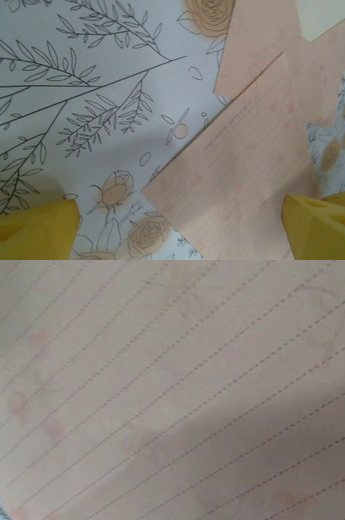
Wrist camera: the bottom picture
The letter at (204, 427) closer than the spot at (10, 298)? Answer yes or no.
Yes
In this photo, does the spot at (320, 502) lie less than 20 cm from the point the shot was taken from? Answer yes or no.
Yes
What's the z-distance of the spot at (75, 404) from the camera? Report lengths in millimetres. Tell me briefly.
The camera is separated from the spot at (75, 404) by 145 mm.
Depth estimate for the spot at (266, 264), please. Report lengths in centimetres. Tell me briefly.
The spot at (266, 264) lies at roughly 10.8 cm from the camera.
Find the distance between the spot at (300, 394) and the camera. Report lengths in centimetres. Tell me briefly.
In this image, the depth of the spot at (300, 394) is roughly 10.8 cm.
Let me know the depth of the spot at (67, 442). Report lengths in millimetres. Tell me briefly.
From where the picture was taken, the spot at (67, 442) is about 149 mm away.
